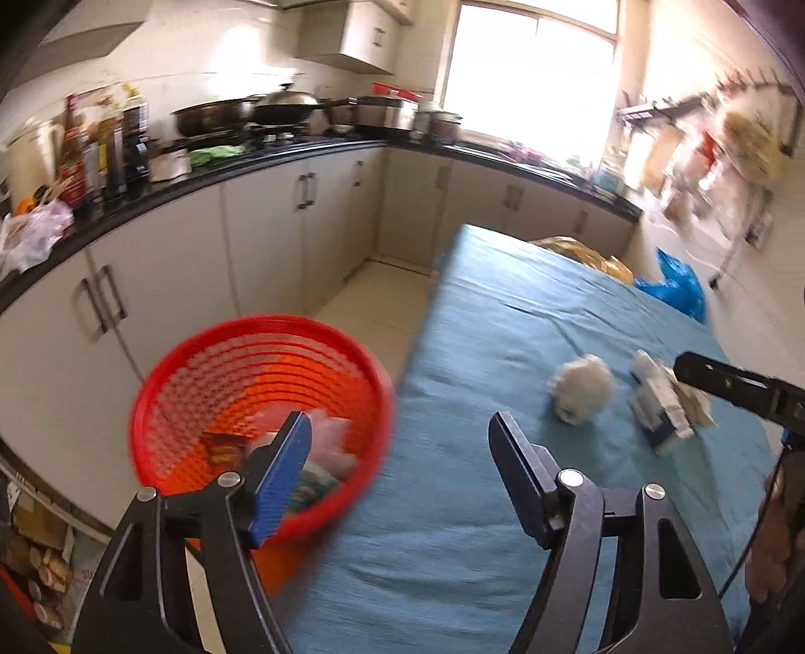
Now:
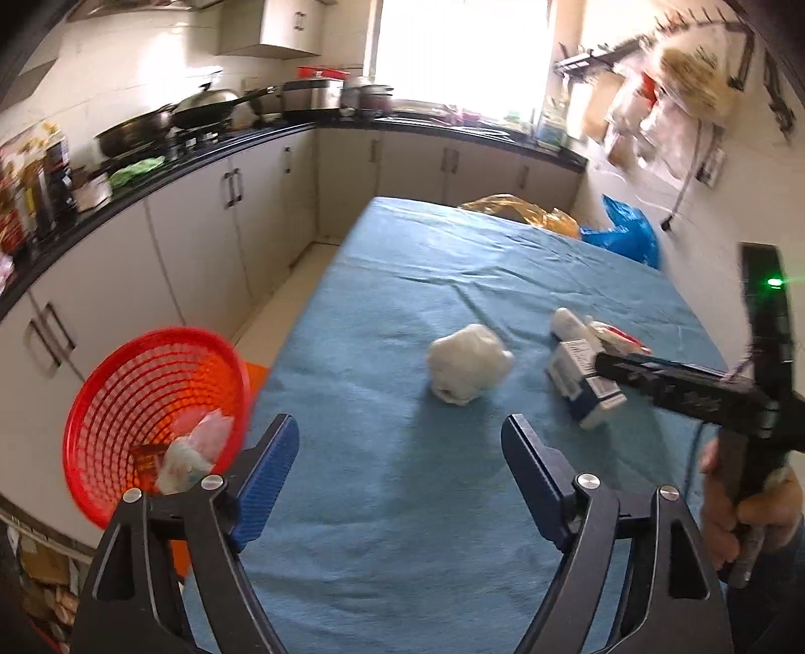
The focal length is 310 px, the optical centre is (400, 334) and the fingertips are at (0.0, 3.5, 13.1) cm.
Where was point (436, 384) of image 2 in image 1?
[562, 405]
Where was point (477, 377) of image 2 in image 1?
[596, 402]
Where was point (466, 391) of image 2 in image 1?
[584, 413]
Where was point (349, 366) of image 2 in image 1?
[484, 381]
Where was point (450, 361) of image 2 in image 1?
[582, 385]
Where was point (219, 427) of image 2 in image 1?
[330, 427]
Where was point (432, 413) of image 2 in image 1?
[554, 431]
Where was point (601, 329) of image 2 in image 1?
[671, 373]
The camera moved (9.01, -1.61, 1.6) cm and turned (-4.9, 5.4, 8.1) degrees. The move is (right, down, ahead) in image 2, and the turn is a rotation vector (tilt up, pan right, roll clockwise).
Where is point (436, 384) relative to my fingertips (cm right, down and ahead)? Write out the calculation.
Same point in image 1: (562, 405)
Lens distortion: too large to triangulate
Depth by eye ≈ 22.0 cm
Right of the camera = (x - centre x) * depth / focal length = (436 - 400) * 22.0 / 310 = 2.6 cm
Down from the camera = (y - centre y) * depth / focal length = (384 - 334) * 22.0 / 310 = 3.5 cm
Offset = (right, down, depth) - fingertips = (2.6, 3.5, 22.0) - (0.0, 3.5, 13.1) = (2.6, 0.0, 8.9) cm
Between the fingers? no
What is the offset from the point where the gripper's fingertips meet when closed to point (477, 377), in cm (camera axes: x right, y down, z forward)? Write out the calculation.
Same point in image 1: (596, 402)
Lens distortion: too large to triangulate
Depth by eye ≈ 21.3 cm
Right of the camera ≈ 5.5 cm
Down from the camera ≈ 3.0 cm
Offset = (right, down, depth) - fingertips = (5.5, 3.0, 21.3) - (0.0, 3.5, 13.1) = (5.5, -0.5, 8.2) cm
Between the fingers? no
